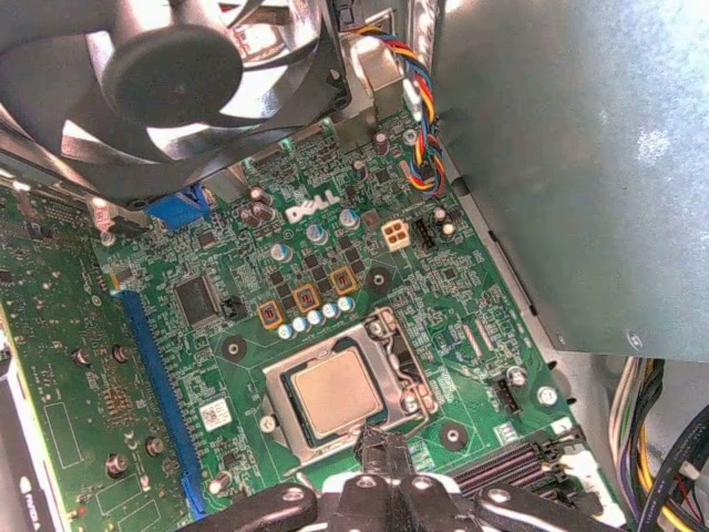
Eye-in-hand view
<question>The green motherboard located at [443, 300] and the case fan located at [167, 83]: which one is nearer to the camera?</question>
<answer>Going with the case fan.</answer>
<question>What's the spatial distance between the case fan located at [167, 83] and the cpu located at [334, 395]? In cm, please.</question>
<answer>It comes to 13.8 centimeters.</answer>
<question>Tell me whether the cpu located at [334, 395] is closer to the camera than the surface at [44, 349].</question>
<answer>No.</answer>
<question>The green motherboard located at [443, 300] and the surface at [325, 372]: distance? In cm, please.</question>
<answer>That's roughly 6.3 centimeters.</answer>
